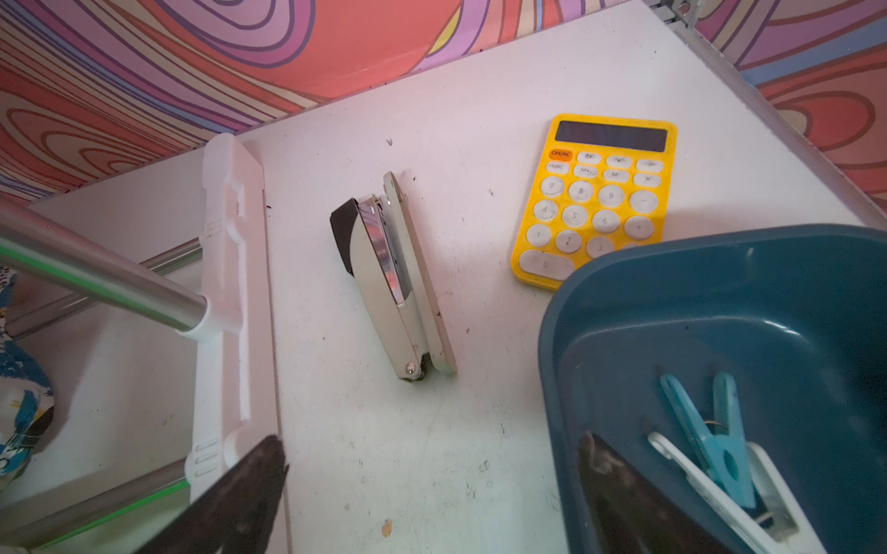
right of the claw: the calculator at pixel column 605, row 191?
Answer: Yes.
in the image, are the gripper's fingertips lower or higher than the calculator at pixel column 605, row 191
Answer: Lower.
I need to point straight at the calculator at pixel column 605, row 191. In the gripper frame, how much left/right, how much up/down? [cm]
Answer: 12.3 right, 4.0 up
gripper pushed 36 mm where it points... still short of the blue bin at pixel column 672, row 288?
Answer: Yes.
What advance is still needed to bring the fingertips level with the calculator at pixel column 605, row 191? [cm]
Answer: 15.9
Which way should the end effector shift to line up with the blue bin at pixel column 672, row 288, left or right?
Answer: right
